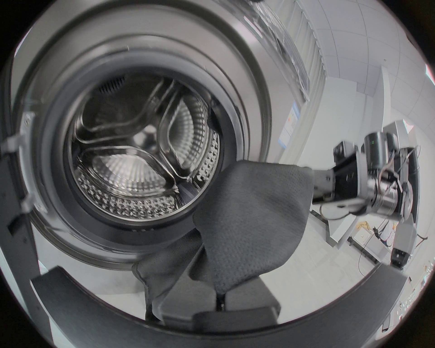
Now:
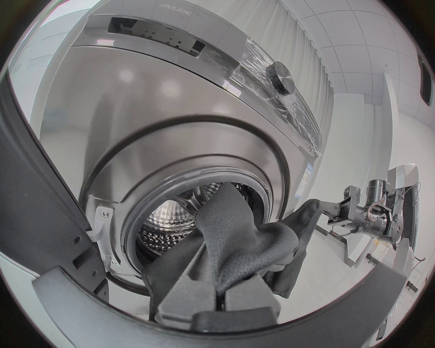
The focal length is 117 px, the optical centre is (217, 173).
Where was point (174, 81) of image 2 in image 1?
out of view
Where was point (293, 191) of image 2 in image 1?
[277, 134]
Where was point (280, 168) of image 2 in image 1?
[255, 85]
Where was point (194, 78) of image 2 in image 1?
out of view
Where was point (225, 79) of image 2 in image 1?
out of view
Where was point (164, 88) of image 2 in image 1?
out of view
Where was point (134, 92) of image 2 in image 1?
out of view
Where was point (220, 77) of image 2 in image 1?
out of view
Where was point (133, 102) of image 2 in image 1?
out of view
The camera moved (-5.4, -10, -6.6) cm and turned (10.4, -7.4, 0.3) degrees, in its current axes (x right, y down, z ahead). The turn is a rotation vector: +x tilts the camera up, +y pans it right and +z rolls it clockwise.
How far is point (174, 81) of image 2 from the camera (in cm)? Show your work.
Same point in image 1: out of view, so can't triangulate
Estimated depth ≈ 9.8 cm
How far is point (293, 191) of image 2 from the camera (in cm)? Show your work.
Same point in image 1: (277, 134)
Lens distortion: too large to triangulate
Estimated depth ≈ 29.5 cm
